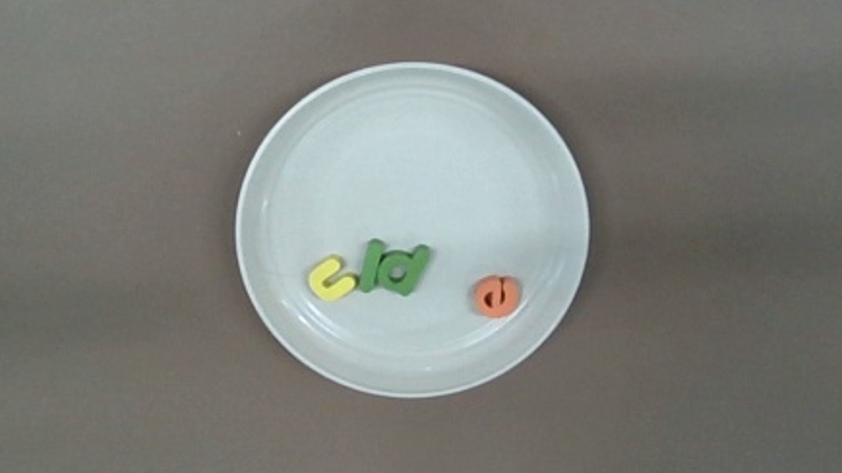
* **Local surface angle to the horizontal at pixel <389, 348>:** 27°
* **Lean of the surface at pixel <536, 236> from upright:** 66°
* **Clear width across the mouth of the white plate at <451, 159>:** 189 millimetres
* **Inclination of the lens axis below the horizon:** 72°
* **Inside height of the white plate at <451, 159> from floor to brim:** 23 millimetres
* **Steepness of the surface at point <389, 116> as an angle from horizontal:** 14°
